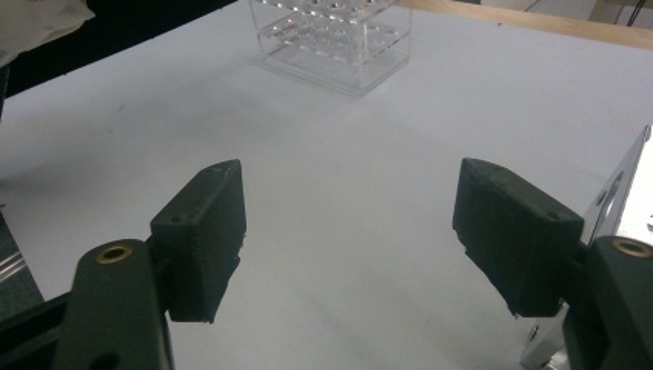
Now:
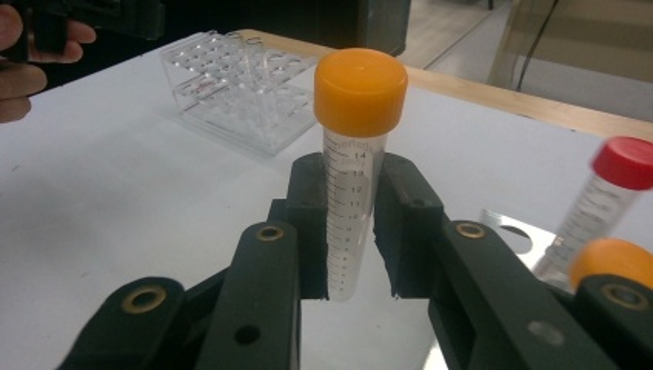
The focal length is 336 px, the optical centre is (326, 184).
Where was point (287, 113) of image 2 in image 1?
[378, 49]
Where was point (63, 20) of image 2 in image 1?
out of view
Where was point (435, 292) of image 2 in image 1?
on the gripper
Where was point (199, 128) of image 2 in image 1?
[283, 72]
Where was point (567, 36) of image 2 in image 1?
out of view
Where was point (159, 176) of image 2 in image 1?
[248, 115]
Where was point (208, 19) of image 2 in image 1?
out of view
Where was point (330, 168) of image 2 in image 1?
moved
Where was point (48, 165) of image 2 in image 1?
[147, 106]
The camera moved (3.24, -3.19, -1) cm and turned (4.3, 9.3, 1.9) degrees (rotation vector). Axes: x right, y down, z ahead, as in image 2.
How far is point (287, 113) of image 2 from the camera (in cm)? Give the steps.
Same point in image 1: (378, 49)
Lens distortion: small
With the camera's turn undone = (378, 49) rotated by (-4.3, -9.3, -1.9) degrees = (318, 78)
Disparity in y = 78 - 113 = -35 px
Pixels from centre = 78 - 184 = -106 px
Depth = (focal length * move down - pixels from centre * move ahead) / disparity = (336 * (-3.19) - (-106) * (-1)) / (-35) = (-1071.84 - 106) / (-35) = -1177.84 / (-35) = 33.7 cm
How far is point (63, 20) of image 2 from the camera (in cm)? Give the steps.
Same point in image 1: out of view, so can't triangulate
Depth by eye: about 22.5 cm
